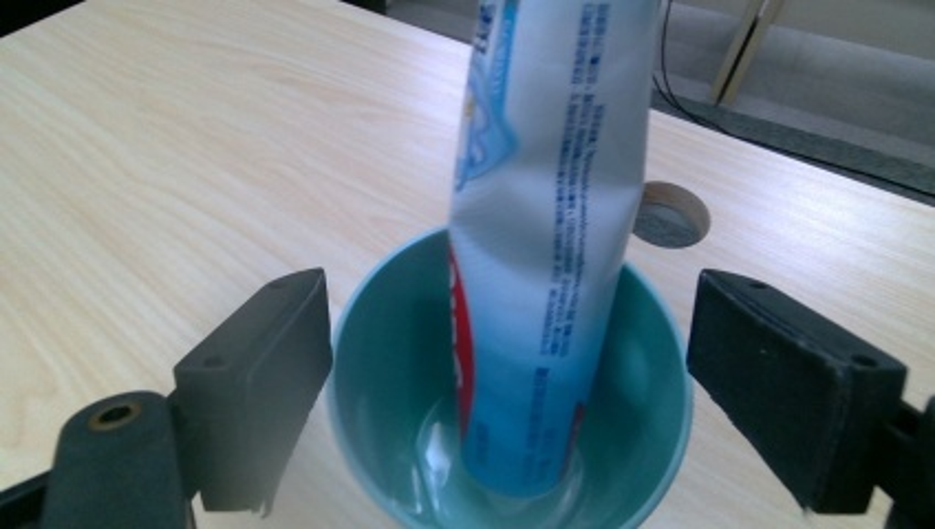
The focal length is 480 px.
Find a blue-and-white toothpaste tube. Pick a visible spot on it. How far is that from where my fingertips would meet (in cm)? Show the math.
Where the fingertips would meet: pixel (504, 291), depth ≈ 11.2 cm
Blue-and-white toothpaste tube: pixel (556, 102), depth ≈ 10.3 cm
Forward = object depth - fingertip depth = 10.3 - 11.2 = -0.9 cm
Right of the fingertips ≈ 1.1 cm
Down from the fingertips ≈ -4.1 cm
Straight-line distance = √(forward² + right² + down²) = √((-0.9)² + 1.1² + (-4.1)²) = 4.3 cm
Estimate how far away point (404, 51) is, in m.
0.38
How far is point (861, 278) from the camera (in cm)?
23.7
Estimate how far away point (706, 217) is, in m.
0.27
